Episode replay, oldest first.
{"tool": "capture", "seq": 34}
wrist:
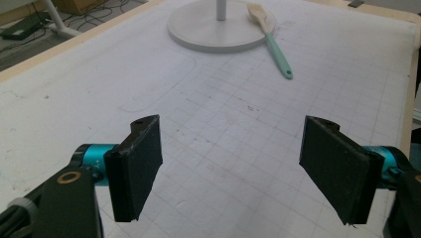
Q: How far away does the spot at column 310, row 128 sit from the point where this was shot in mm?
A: 102 millimetres.
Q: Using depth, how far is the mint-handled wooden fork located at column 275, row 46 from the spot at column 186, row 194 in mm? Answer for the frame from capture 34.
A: 266 millimetres.
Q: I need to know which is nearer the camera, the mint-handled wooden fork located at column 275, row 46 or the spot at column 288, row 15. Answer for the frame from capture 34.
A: The mint-handled wooden fork located at column 275, row 46.
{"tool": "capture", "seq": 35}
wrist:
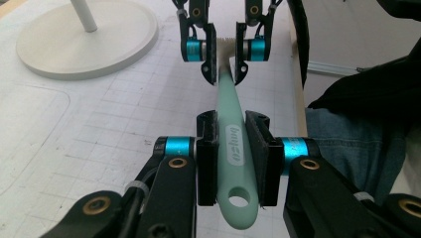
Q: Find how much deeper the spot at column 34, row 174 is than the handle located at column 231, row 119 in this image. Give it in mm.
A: 113 millimetres.
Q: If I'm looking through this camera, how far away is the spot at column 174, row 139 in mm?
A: 86 millimetres.
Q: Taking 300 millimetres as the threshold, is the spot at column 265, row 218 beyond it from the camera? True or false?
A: False.
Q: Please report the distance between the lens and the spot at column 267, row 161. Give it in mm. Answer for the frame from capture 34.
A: 224 millimetres.
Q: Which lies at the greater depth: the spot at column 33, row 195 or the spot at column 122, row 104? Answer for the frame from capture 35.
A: The spot at column 122, row 104.
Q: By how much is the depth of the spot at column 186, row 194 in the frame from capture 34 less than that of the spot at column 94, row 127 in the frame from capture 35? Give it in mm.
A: 42 millimetres.
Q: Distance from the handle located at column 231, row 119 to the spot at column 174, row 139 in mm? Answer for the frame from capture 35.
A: 28 millimetres.
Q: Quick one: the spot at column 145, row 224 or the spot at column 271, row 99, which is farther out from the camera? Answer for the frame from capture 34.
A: The spot at column 271, row 99.
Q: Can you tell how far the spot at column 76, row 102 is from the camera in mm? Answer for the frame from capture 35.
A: 266 millimetres.
